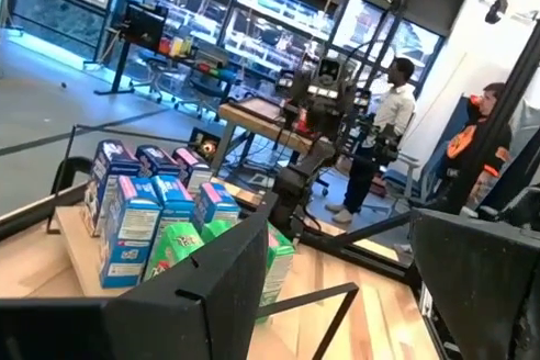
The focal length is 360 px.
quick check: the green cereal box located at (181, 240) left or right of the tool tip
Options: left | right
left
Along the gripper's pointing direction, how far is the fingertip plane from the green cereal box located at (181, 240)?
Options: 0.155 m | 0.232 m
0.232 m
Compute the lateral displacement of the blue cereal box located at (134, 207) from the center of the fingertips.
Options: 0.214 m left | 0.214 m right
0.214 m left
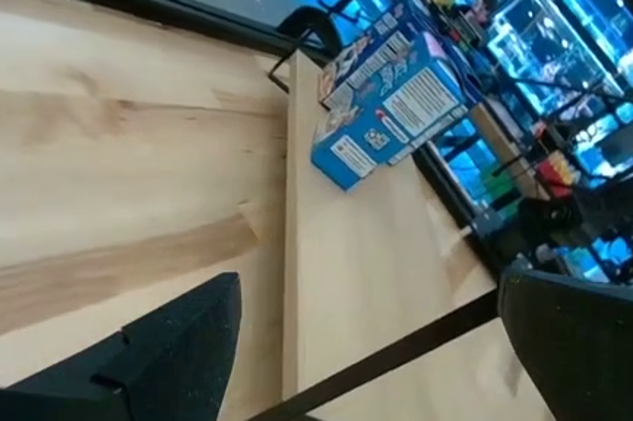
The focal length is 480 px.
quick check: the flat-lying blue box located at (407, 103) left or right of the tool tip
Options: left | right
right
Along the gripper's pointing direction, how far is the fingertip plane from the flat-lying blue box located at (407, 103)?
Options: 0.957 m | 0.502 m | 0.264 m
0.264 m
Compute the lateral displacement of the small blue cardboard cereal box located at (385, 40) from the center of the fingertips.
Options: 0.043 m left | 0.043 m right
0.043 m right
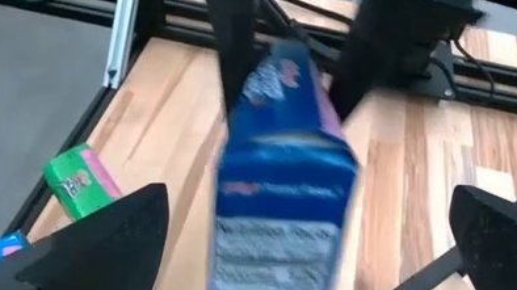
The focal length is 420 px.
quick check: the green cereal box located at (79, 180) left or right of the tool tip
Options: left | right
left
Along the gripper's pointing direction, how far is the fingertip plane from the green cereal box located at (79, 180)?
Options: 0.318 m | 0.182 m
0.182 m
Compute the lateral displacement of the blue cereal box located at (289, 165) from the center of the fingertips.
0.006 m left
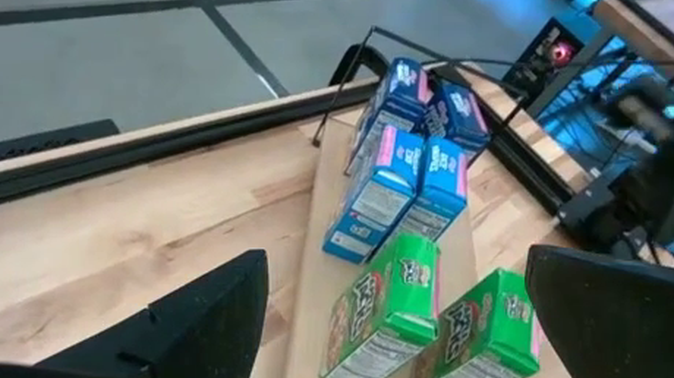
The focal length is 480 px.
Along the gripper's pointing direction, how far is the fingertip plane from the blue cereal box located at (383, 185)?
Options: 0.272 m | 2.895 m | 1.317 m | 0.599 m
0.272 m
